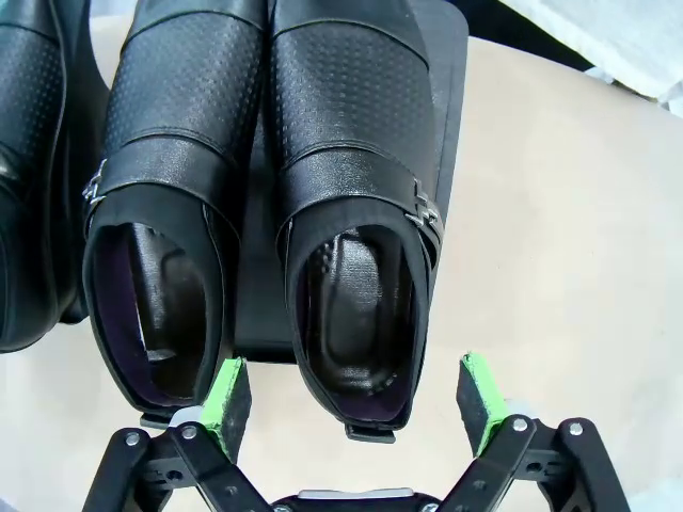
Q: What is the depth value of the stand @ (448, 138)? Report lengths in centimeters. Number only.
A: 22.7
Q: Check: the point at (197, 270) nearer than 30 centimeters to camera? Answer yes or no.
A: yes
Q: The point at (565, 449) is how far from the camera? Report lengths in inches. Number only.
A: 3.2
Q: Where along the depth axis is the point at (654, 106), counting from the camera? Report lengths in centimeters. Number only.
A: 36.1
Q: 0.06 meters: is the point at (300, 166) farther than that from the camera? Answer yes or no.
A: yes
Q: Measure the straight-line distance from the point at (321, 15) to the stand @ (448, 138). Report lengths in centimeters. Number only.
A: 11.4
